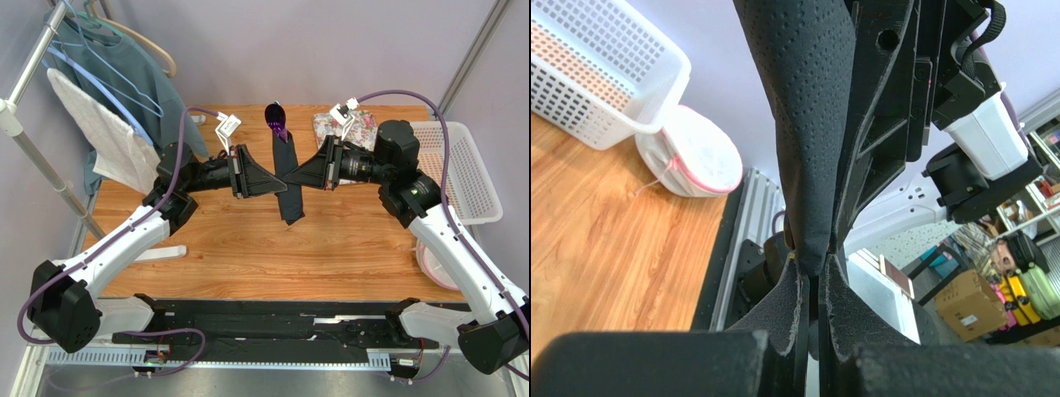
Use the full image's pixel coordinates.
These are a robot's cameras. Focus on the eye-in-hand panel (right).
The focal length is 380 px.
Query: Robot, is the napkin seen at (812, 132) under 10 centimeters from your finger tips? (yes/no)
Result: yes
